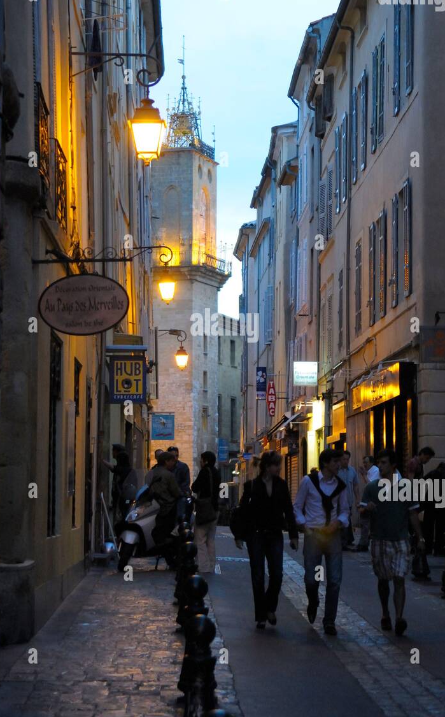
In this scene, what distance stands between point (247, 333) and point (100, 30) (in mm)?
50597

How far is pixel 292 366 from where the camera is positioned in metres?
47.3

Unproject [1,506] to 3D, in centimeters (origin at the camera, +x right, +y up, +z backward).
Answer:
(-187, -125, -1102)

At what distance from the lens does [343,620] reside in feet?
42.9

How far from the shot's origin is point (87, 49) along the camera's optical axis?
18.5m

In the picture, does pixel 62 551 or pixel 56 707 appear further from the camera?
pixel 62 551

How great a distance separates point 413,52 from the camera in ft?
74.1

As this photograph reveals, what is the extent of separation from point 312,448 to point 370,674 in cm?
2907

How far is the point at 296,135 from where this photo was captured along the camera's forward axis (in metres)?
48.8

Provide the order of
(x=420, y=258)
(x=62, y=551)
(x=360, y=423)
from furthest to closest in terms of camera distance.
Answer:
(x=360, y=423)
(x=420, y=258)
(x=62, y=551)

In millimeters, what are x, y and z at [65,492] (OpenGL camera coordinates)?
(-1788, -1530, -14867)

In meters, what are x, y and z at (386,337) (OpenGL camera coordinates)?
(3.15, 0.41, -25.07)

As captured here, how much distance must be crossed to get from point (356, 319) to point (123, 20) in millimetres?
8467

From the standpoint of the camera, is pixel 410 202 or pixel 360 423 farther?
pixel 360 423

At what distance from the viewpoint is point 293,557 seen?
22819 mm

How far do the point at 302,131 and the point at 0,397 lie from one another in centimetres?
3385

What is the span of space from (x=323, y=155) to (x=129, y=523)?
2064 cm

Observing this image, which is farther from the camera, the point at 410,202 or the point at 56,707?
the point at 410,202

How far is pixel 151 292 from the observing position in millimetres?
48187

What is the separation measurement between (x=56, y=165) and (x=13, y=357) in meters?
3.27

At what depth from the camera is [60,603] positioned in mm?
13854

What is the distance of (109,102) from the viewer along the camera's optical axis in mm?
23790

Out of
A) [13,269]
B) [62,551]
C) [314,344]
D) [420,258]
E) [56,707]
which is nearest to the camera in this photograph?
[56,707]
